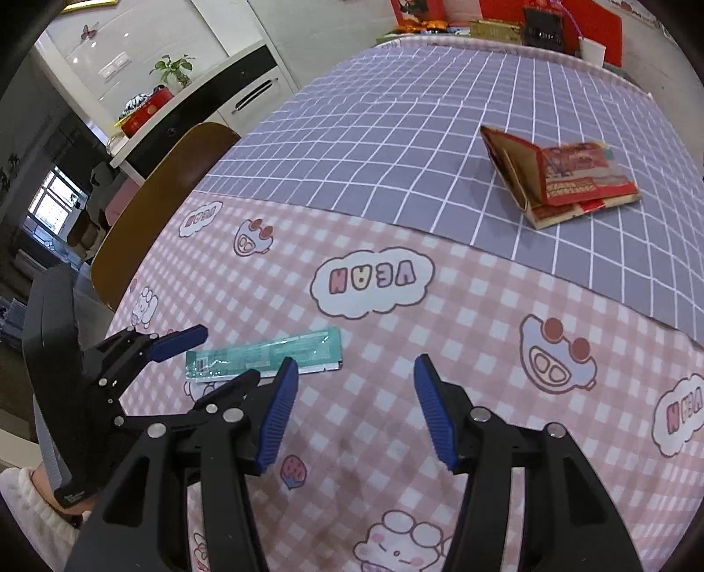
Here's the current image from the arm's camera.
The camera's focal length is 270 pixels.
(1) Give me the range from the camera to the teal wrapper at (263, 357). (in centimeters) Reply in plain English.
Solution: In camera coordinates, the teal wrapper at (263, 357) has a depth of 20.3 centimeters.
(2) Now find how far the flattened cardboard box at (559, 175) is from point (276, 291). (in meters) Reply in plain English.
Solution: Measured in 3D, the distance from point (276, 291) to the flattened cardboard box at (559, 175) is 0.283 meters.
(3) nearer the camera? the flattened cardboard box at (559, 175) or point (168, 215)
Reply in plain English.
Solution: Out of the flattened cardboard box at (559, 175) and point (168, 215), closest to the camera is the flattened cardboard box at (559, 175).
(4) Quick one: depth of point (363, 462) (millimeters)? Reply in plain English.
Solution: Point (363, 462) sits 152 millimeters from the camera.
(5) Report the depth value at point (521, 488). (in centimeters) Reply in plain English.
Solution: Point (521, 488) lies at roughly 11.0 centimeters from the camera.
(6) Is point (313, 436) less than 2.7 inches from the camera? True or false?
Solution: false
